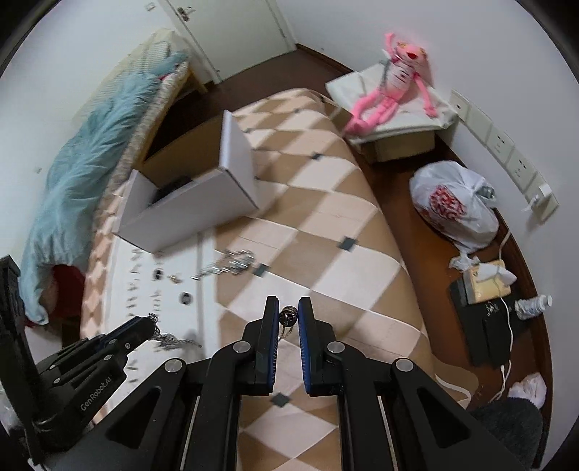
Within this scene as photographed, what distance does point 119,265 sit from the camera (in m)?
0.31

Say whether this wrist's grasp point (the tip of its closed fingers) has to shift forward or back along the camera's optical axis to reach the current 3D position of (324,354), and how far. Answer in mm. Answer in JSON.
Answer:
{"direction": "back", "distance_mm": 55}

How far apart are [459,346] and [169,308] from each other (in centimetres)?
67.3

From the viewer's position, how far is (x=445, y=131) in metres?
0.56

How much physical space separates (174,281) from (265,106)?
329 mm

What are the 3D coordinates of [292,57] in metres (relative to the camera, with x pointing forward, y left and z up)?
(1.581, -0.046, 1.824)

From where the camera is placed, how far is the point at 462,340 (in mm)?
433

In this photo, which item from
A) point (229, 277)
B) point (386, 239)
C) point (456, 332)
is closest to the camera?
point (386, 239)

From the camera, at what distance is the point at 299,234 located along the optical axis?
0.702 feet

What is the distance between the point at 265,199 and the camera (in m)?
0.25

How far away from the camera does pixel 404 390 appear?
49 millimetres

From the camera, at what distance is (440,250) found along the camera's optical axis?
551 mm

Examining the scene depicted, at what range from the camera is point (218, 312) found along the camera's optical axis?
8.18 inches

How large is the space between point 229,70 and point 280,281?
8.269ft

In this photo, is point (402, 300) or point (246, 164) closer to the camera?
point (402, 300)

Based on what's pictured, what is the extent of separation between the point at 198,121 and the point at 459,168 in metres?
1.75

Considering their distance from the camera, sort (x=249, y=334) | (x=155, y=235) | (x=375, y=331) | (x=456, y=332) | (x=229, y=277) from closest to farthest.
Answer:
(x=249, y=334)
(x=375, y=331)
(x=229, y=277)
(x=155, y=235)
(x=456, y=332)

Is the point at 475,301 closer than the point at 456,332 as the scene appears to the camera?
Yes

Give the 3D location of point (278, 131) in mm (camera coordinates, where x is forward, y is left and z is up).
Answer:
(298, 14, 170)

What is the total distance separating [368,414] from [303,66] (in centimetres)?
203.5

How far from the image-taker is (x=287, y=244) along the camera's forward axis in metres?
0.21

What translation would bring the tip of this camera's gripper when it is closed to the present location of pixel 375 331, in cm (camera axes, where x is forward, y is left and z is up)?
(2.6, -6.6, -2.9)

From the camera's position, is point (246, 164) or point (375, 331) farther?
point (246, 164)

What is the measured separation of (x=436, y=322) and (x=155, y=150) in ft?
7.05

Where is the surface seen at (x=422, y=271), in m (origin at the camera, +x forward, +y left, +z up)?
(0.554, -0.383, -0.070)

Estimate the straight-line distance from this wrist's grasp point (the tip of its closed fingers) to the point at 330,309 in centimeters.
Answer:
5.8

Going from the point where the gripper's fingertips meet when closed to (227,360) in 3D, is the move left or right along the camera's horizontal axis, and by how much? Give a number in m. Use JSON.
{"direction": "left", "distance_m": 0.021}
